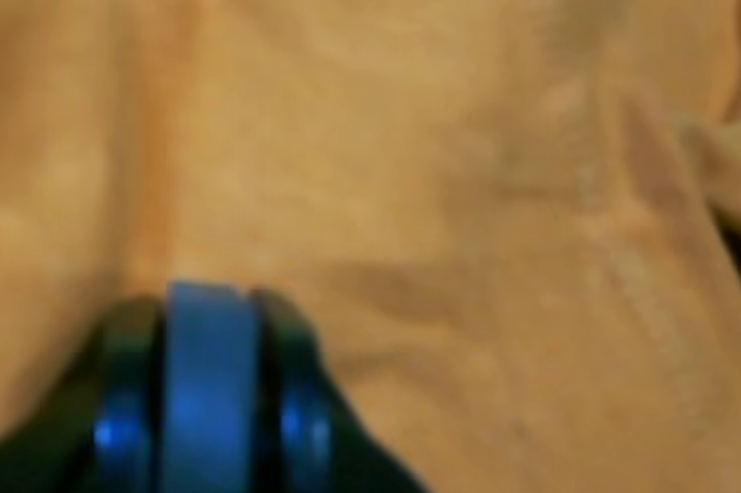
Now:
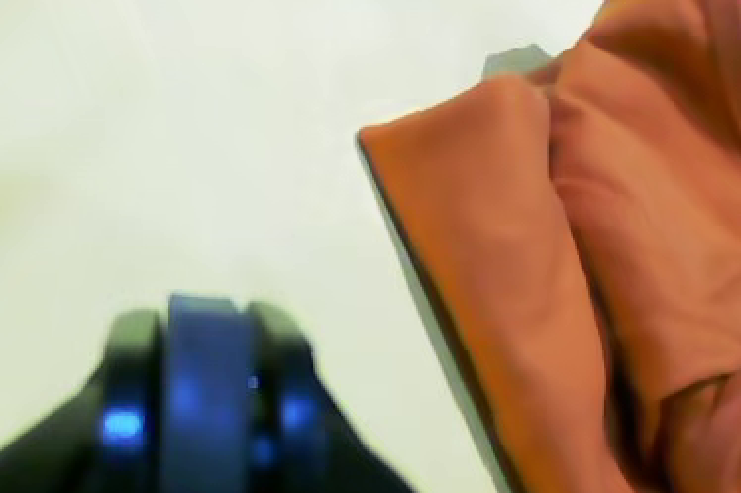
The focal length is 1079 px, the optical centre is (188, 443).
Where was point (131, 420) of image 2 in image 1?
on the gripper
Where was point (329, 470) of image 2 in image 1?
on the gripper
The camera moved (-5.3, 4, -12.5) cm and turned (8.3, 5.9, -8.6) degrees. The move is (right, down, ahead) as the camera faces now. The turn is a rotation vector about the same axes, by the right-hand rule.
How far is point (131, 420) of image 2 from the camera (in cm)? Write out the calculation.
Same point in image 1: it moves with the camera, so can't triangulate
Depth ≈ 9.9 cm
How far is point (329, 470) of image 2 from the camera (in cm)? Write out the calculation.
Same point in image 1: it moves with the camera, so can't triangulate
Depth ≈ 9.6 cm
